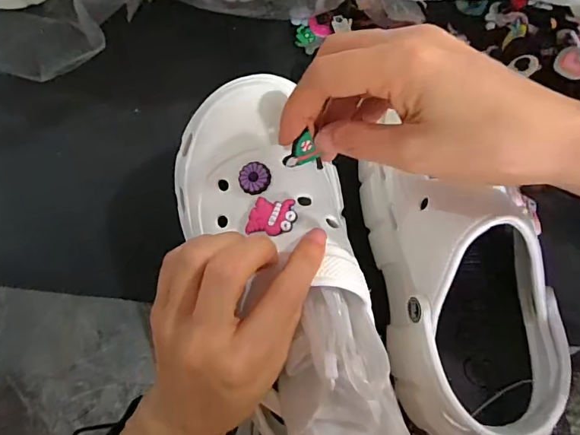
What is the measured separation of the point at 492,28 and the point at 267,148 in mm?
276

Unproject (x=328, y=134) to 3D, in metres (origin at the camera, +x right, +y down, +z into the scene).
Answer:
(0.021, -0.045, 0.240)

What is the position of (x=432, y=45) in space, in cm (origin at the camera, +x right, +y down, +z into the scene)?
(6.2, -7.5, 19.7)

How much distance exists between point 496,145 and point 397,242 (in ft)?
0.400

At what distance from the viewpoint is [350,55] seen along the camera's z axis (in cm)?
20.6

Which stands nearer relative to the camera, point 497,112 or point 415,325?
point 497,112

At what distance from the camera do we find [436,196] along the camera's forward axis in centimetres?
26.8

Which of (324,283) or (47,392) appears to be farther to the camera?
(47,392)

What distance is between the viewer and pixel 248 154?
0.879 feet

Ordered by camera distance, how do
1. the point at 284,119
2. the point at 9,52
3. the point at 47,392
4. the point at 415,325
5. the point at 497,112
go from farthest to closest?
1. the point at 47,392
2. the point at 9,52
3. the point at 415,325
4. the point at 284,119
5. the point at 497,112

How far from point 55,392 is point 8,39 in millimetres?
882

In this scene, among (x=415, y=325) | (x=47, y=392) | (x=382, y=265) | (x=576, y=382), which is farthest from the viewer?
(x=47, y=392)

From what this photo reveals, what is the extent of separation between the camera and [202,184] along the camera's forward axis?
280 mm

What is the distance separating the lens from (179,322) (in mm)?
221

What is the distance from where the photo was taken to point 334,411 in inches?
9.72

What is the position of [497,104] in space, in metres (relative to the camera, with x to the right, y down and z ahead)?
(0.087, -0.048, 0.191)

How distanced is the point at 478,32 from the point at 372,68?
0.892 ft

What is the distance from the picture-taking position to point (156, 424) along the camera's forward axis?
0.255 metres

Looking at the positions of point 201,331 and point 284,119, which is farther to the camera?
point 284,119

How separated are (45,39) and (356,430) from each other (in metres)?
0.409

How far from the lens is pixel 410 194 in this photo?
11.19 inches

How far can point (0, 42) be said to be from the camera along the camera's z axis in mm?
380

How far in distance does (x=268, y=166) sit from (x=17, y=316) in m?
1.112
